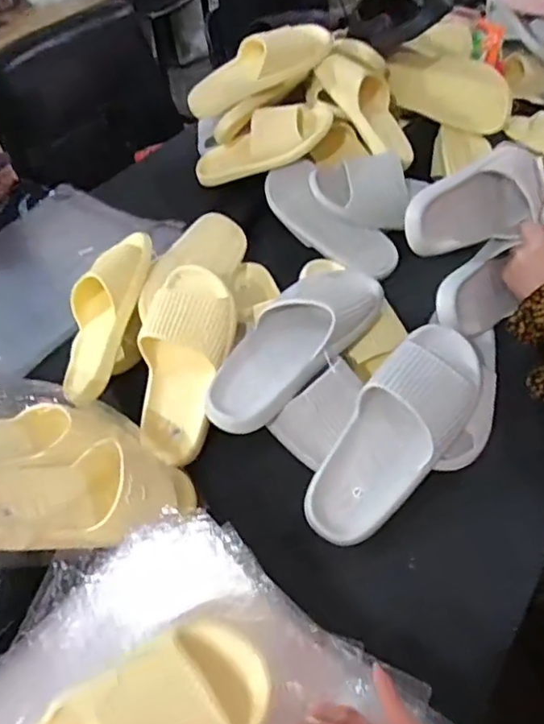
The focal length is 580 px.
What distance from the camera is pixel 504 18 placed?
1.550 metres

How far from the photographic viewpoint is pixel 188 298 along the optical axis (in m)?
0.724

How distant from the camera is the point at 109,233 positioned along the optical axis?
1020 millimetres

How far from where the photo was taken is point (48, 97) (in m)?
1.311

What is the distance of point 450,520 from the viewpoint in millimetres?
663

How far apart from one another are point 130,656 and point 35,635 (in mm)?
144

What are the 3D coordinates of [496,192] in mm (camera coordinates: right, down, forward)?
(303, -229, 797)

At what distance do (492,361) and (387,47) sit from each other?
0.639 m

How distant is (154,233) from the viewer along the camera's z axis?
1014 millimetres

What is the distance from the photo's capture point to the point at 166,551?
0.516 meters

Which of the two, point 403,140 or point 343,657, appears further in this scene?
point 403,140

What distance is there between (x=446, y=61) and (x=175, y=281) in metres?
0.653

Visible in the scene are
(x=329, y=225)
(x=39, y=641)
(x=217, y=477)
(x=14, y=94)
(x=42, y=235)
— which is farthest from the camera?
(x=14, y=94)

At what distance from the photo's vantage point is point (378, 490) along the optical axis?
63.2cm

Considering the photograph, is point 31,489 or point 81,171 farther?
point 81,171

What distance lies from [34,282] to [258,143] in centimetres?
44.0

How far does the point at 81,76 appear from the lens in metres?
1.339

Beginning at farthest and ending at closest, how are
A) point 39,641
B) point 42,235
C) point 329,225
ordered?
point 42,235 > point 329,225 > point 39,641

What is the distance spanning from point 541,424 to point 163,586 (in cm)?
48.7

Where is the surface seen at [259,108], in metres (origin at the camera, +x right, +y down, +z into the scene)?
(-0.021, -0.419, 0.966)

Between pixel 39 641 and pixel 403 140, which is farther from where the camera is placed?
pixel 403 140

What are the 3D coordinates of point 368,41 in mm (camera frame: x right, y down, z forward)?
(169, -560, 1026)

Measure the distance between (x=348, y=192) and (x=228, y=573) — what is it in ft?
2.069
